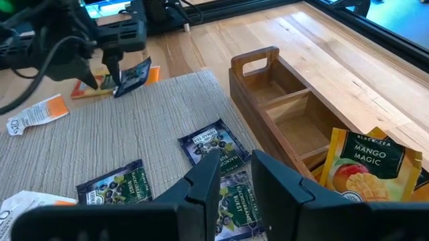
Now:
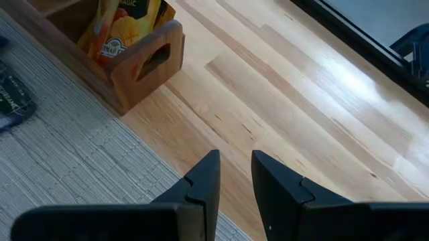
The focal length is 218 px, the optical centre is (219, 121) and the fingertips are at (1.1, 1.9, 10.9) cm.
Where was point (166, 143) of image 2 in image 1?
out of view
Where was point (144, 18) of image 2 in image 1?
[393, 180]
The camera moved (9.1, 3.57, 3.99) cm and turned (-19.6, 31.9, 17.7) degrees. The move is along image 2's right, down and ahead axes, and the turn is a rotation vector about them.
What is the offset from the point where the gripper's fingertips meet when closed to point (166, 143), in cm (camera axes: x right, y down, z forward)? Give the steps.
Same point in image 1: out of view, so can't triangulate
Estimated depth: about 19.6 cm
Right of the camera = (x - centre x) * depth / focal length = (166 - 219) * 19.6 / 218 = -4.8 cm
Down from the camera = (y - centre y) * depth / focal length = (143 - 121) * 19.6 / 218 = 2.0 cm
Offset = (right, down, depth) - fingertips = (-4.8, 2.0, 19.6) - (1.1, 1.9, 10.9) = (-5.9, 0.1, 8.7) cm
Would the fingertips close on that exact spot? no
